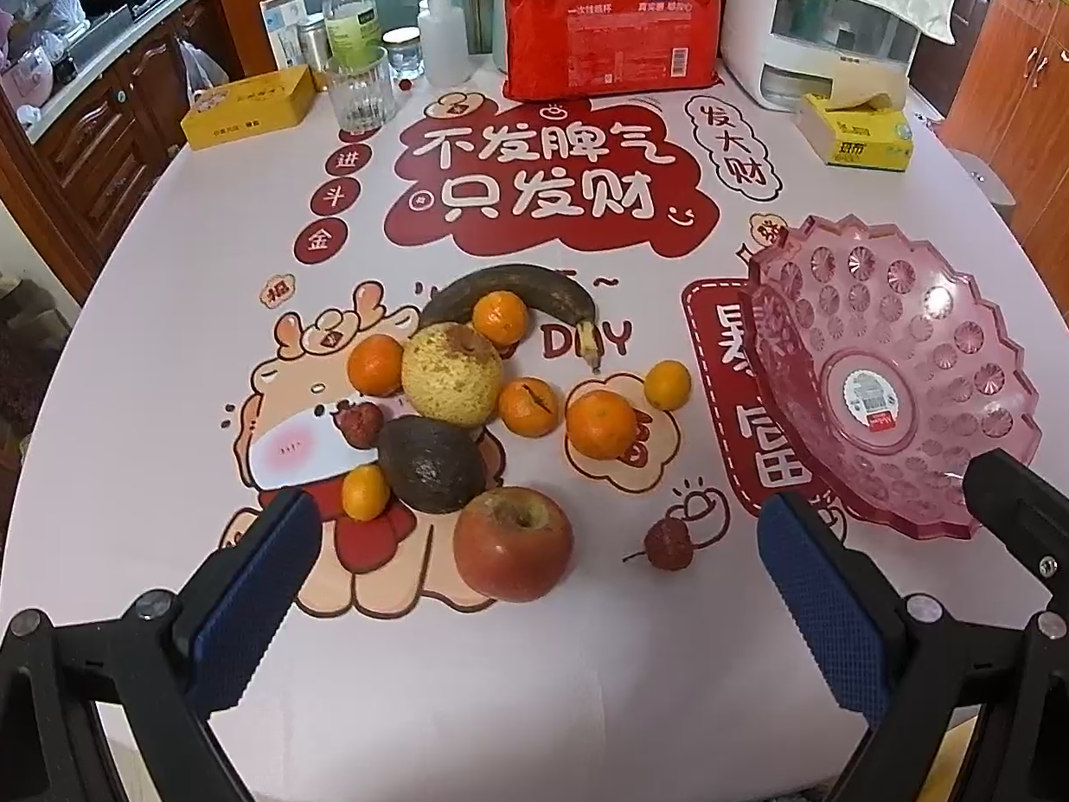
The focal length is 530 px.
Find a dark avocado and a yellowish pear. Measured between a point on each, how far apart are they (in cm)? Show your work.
Dark avocado: pixel (429, 464), depth ~ 30.4 cm
Yellowish pear: pixel (451, 373), depth ~ 32.4 cm
Offset in the image plane ~ 5.4 cm
Depth offset = 32.4 - 30.4 = 2.0 cm
Straight-line distance = sqrt(offset in the image plane**2 + depth offset**2) = sqrt(5.4**2 + 2.0**2) = 5.8 cm
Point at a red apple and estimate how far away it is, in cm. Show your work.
Location: (511, 543)
Edge pixels: (453, 536), (572, 553)
Size in pixels = sqrt((572 - 453)**2 + (553 - 536)**2) = 120 px
Actual size ~ 6.5 cm
Distance = focal length * actual size / size in pixels = 530 * 6.5 / 120 = 28.7 cm
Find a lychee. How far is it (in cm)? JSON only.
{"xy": [668, 543], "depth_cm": 28.7}
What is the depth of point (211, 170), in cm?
57.3
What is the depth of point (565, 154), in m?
0.548
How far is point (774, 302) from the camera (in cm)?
36.7
